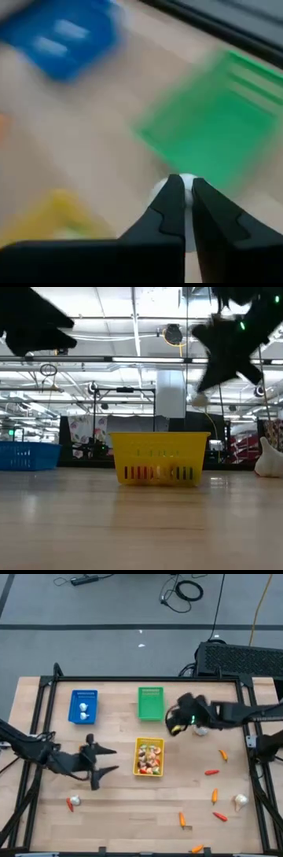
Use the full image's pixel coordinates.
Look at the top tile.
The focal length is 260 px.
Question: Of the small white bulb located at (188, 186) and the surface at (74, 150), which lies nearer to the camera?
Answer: the small white bulb located at (188, 186)

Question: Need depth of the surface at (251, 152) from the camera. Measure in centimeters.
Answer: 27.6 cm

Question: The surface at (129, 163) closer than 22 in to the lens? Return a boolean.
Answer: true

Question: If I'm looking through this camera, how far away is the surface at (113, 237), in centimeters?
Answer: 27.0 cm

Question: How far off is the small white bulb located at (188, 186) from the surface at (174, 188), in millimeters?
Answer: 7 mm

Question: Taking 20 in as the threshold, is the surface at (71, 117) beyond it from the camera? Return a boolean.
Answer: false

